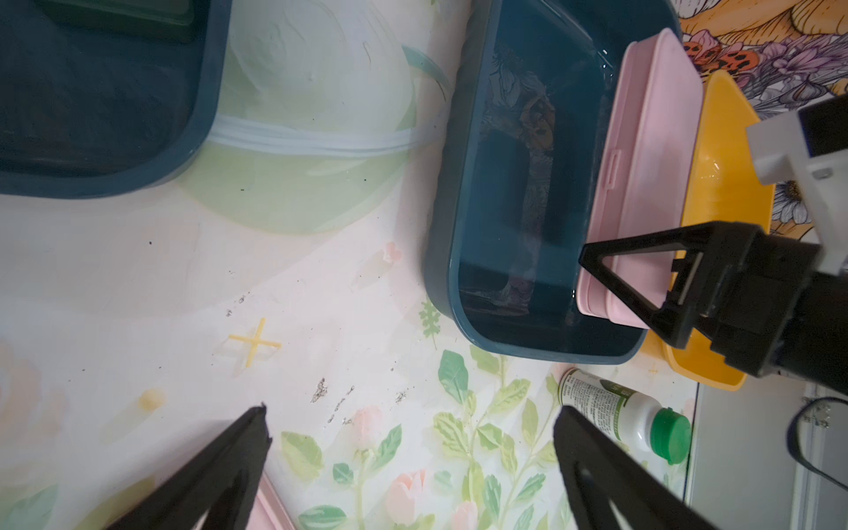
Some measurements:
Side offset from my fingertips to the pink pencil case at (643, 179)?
right: 17.7cm

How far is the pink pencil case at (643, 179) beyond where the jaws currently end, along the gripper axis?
16.7cm

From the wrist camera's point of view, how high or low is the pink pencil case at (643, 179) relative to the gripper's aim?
up: 3.4cm

